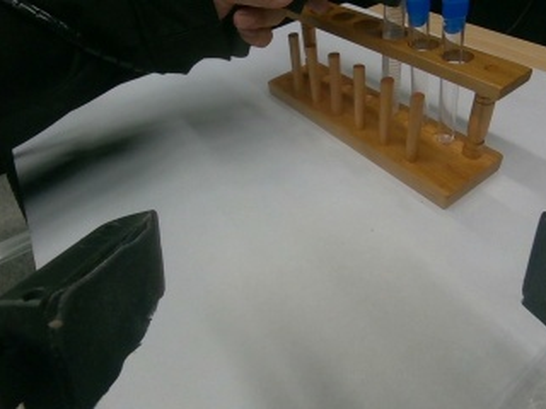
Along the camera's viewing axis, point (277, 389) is 198 millimetres out.
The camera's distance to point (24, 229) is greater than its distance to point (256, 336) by 1104 millimetres.
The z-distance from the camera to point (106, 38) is 285 millimetres.
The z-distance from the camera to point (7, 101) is 283 millimetres.
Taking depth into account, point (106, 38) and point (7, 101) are 84 millimetres apart.
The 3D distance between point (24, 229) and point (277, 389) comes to 1407 millimetres.
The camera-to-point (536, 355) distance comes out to 184 millimetres.
